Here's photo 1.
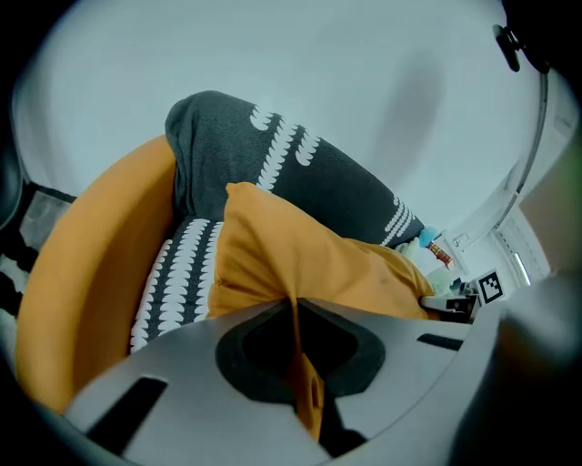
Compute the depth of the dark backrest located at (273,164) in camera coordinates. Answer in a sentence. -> The dark backrest located at (273,164) sits 0.302 m from the camera.
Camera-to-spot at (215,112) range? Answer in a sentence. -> The depth at the spot at (215,112) is 0.202 m.
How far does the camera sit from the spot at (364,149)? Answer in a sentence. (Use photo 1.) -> The picture puts the spot at (364,149) at a depth of 0.363 m.
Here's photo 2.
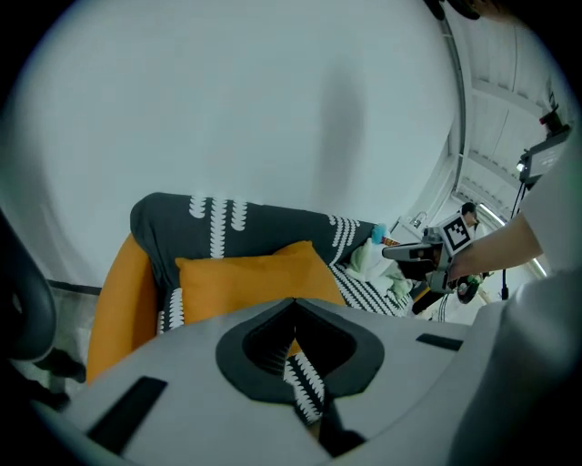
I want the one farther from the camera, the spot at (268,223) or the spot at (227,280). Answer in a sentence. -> Between the spot at (268,223) and the spot at (227,280), the more distant from the lens is the spot at (268,223).
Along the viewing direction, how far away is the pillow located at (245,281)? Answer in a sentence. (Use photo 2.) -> The camera is separated from the pillow located at (245,281) by 0.347 m.
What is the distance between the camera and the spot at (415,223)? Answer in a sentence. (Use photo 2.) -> The spot at (415,223) has a depth from the camera of 1.444 m.
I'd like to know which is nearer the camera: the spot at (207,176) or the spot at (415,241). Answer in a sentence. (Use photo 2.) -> Looking at the spot at (207,176) and the spot at (415,241), what sits nearer the lens is the spot at (207,176).
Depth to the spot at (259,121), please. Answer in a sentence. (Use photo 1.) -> The distance from the camera to the spot at (259,121) is 0.245 m.
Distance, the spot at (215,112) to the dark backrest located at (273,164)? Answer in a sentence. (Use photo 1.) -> The straight-line distance between the spot at (215,112) and the dark backrest located at (273,164) is 0.170 m.
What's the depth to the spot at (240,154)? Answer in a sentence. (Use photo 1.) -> In camera coordinates, the spot at (240,154) has a depth of 0.267 m.
